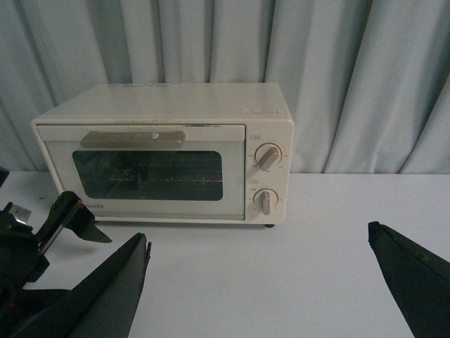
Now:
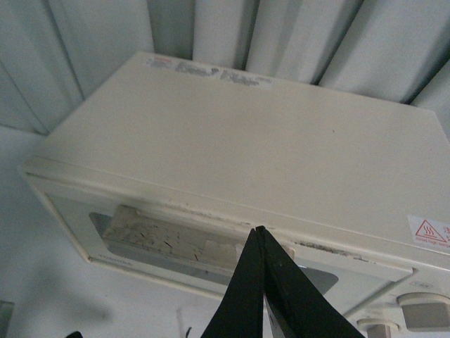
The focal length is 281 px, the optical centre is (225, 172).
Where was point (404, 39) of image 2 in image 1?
[241, 46]
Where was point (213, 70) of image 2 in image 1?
[144, 84]
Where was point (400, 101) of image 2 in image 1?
[258, 83]
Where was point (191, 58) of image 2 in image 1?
[132, 82]
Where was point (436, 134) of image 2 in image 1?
[273, 89]
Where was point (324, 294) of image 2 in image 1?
[221, 177]
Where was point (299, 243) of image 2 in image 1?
[185, 125]
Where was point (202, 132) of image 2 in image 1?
[136, 101]
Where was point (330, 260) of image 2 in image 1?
[205, 133]
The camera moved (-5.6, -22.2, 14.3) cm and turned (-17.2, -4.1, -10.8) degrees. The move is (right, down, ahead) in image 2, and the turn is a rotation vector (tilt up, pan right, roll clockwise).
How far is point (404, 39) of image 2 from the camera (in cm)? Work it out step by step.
Same point in image 1: (241, 46)
Lens distortion: small
Without the rotation = (241, 46) rotated by (17.2, 4.1, 10.8) degrees = (305, -68)
Disparity in y = -68 - 39 = -107 px
Pixels from centre = -68 - 172 = -240 px
Depth = (focal length · move down - pixels from centre · move ahead) / disparity = (281 · (-22.2) - (-240) · 14.3) / (-107) = (-6238.2 - (-3432)) / (-107) = -2806.2 / (-107) = 26.2 cm
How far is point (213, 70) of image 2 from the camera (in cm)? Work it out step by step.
Same point in image 1: (144, 84)
Lens distortion: small
Without the rotation = (144, 84) rotated by (17.2, 4.1, 10.8) degrees = (183, -34)
Disparity in y = -34 - 70 = -104 px
Pixels from centre = -34 - 172 = -206 px
Depth = (focal length · move down - pixels from centre · move ahead) / disparity = (281 · (-22.2) - (-206) · 14.3) / (-104) = (-6238.2 - (-2945.8)) / (-104) = -3292.4 / (-104) = 31.7 cm
